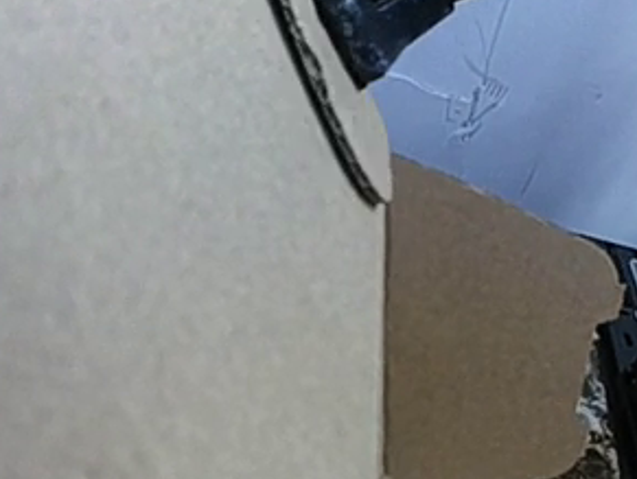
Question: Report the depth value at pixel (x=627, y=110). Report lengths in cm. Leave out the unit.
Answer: 61

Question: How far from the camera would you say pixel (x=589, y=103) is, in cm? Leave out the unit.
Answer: 61

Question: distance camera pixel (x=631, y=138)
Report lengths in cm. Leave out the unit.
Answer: 62

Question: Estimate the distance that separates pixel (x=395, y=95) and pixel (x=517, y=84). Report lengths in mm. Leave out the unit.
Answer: 103

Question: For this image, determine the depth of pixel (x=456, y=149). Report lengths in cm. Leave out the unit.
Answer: 64

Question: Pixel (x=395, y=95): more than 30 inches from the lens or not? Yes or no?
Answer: No.

